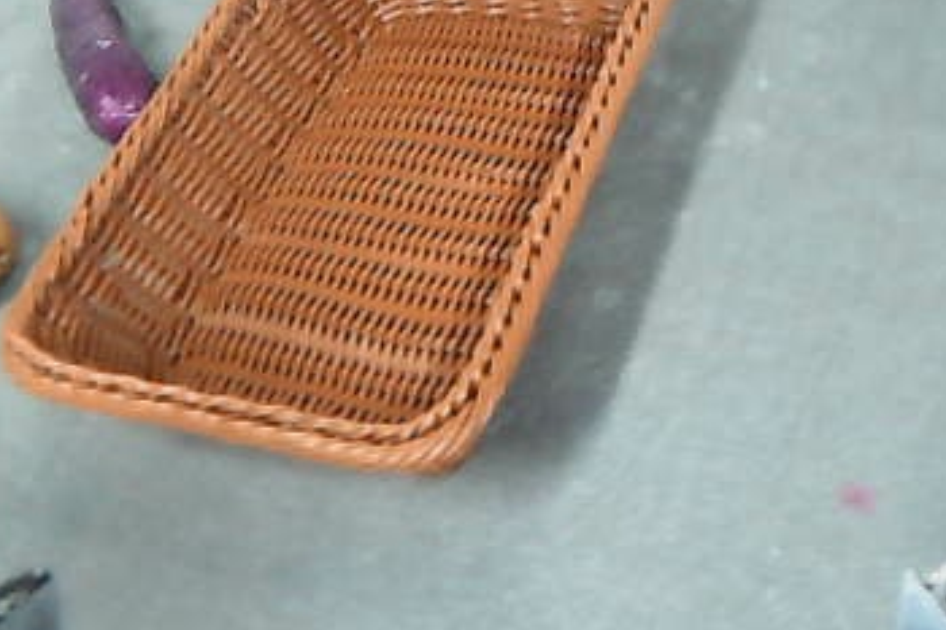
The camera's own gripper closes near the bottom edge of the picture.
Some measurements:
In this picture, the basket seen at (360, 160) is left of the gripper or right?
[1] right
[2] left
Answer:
[2]
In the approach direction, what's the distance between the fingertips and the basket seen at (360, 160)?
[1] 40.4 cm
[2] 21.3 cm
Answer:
[1]
